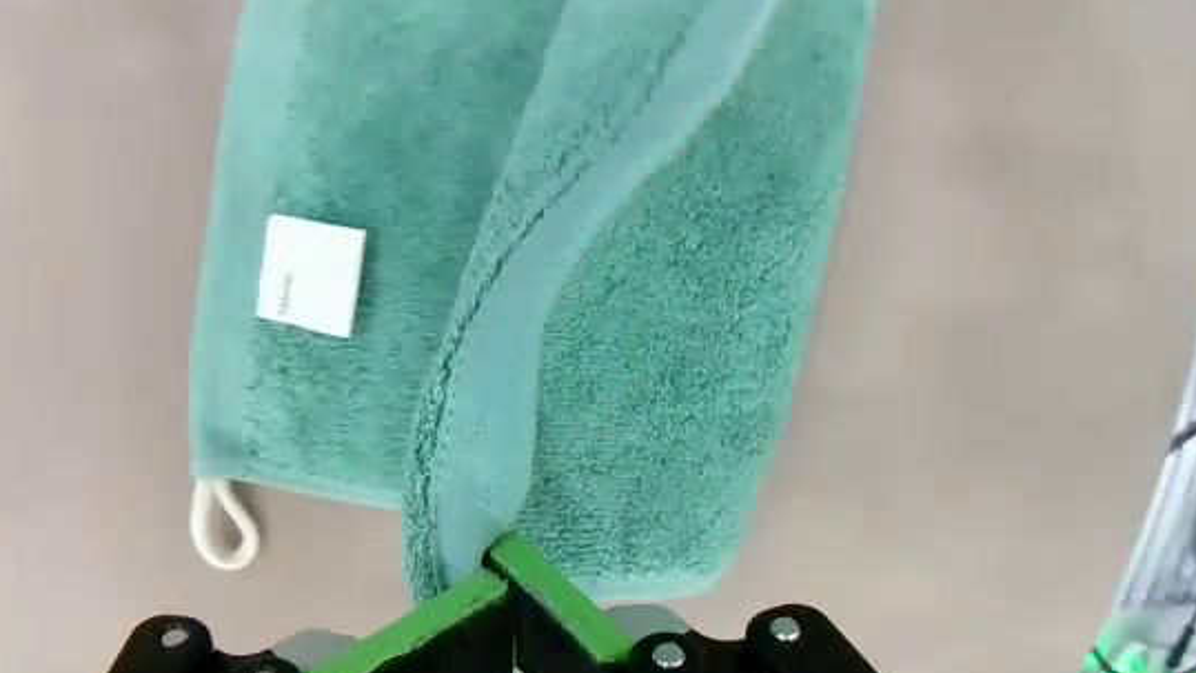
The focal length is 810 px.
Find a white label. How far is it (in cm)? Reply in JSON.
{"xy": [309, 289], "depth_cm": 23.5}
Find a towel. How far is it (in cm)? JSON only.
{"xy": [549, 54], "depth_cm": 22.2}
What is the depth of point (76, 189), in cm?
22.4
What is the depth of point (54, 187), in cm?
22.3
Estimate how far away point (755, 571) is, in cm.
26.5
